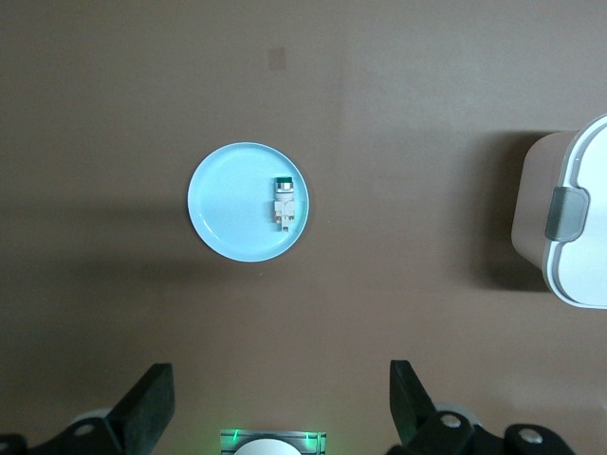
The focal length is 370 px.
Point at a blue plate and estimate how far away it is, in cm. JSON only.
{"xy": [230, 193], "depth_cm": 57.4}
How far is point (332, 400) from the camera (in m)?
0.666
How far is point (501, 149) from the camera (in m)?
0.558
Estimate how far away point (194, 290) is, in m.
0.616
